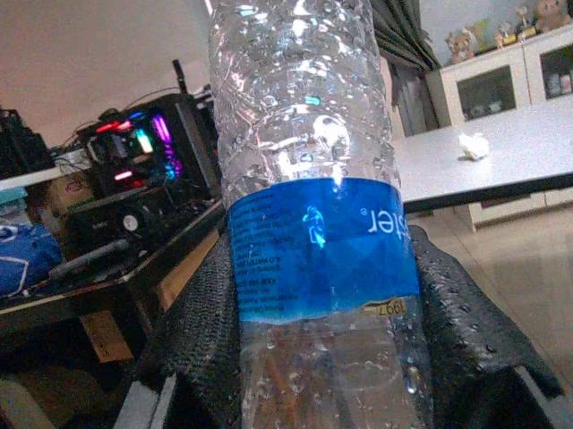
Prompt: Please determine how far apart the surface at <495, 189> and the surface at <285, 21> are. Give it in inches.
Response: 22 inches

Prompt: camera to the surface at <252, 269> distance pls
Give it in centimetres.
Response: 7 centimetres

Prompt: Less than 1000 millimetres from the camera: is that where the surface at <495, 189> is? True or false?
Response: true

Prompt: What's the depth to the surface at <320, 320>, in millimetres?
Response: 64 millimetres

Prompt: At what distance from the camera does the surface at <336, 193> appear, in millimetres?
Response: 67 millimetres

